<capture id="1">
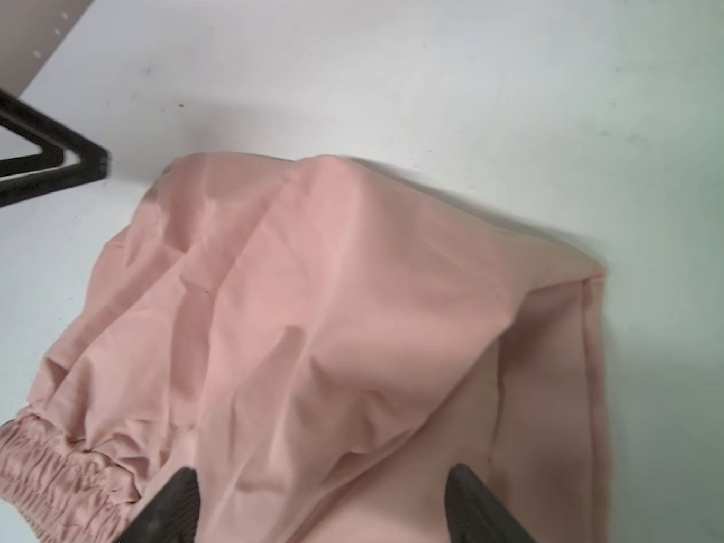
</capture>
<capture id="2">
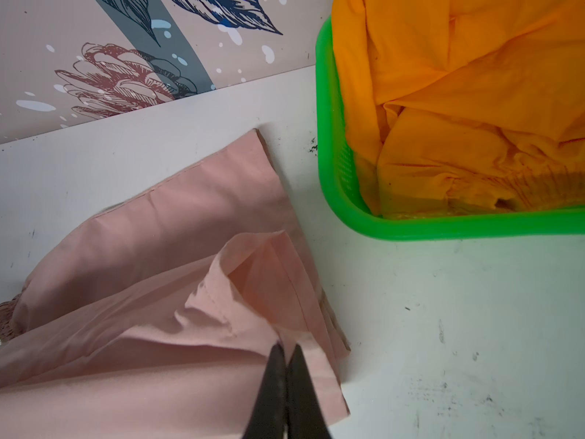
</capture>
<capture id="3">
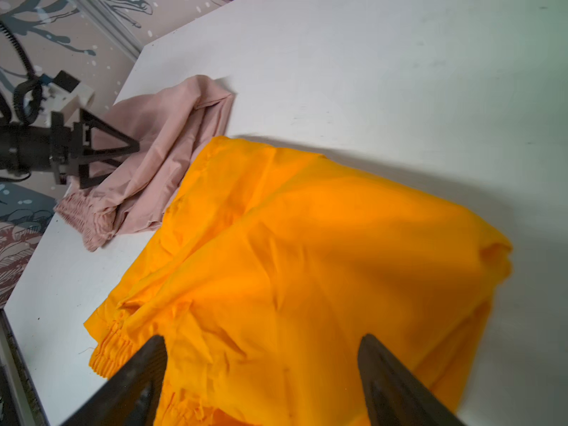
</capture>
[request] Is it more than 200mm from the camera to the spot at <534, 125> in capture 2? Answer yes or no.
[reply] Yes
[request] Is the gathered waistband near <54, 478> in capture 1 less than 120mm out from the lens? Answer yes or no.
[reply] No
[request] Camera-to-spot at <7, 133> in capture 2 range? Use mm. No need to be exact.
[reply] 537mm, roughly.
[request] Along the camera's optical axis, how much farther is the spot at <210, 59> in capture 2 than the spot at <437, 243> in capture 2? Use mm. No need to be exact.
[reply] Something like 115mm.
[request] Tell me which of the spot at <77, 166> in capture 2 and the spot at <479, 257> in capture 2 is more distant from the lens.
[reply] the spot at <77, 166> in capture 2
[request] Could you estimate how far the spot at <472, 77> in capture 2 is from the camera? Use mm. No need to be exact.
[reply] 263mm.
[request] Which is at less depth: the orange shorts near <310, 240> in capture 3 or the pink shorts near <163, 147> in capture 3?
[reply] It looks like the orange shorts is nearer.
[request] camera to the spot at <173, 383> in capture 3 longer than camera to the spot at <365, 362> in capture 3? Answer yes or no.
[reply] Yes
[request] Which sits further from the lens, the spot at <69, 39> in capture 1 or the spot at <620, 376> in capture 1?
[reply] I think the spot at <69, 39> in capture 1.
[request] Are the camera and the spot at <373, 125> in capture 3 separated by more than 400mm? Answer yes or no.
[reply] No
